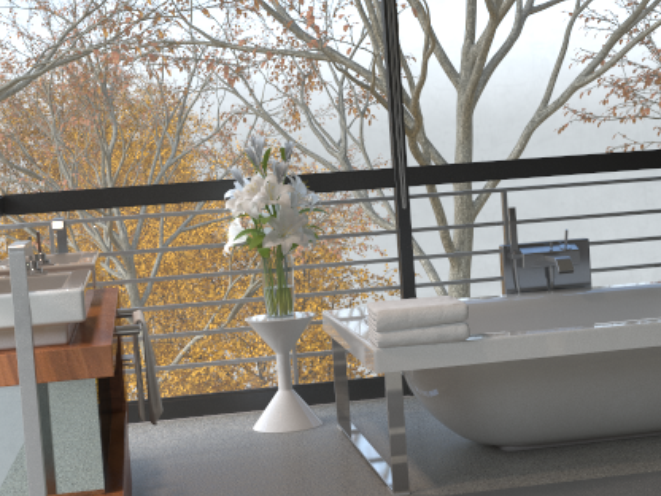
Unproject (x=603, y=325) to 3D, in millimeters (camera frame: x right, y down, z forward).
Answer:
(951, 269, 4874)

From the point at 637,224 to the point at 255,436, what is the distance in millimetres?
3359

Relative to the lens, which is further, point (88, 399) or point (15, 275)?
point (88, 399)

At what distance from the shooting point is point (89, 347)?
367cm

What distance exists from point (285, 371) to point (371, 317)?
1299 mm

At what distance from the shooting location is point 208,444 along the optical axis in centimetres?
589

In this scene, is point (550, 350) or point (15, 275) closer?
point (15, 275)

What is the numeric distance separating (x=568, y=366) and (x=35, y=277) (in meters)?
1.91

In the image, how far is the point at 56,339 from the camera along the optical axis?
12.3 feet

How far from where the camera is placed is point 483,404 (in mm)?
5102

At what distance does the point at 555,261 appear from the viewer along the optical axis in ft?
19.6

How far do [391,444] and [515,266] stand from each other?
1.64 m

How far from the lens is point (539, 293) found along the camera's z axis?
239 inches

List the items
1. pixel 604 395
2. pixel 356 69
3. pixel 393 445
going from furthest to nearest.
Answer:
pixel 356 69
pixel 604 395
pixel 393 445

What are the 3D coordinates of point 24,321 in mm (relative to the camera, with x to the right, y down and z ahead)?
(-746, 181, 3501)

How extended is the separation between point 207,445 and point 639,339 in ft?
6.39

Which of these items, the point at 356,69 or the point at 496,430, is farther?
the point at 356,69

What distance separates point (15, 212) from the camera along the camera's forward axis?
6396 mm

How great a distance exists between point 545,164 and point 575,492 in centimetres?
245

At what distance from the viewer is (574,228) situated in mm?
8265

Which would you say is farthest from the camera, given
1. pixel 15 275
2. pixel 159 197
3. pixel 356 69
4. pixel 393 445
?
pixel 356 69

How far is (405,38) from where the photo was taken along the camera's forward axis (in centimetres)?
833

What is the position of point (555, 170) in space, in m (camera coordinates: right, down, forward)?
(1.08, -0.37, 6.73)
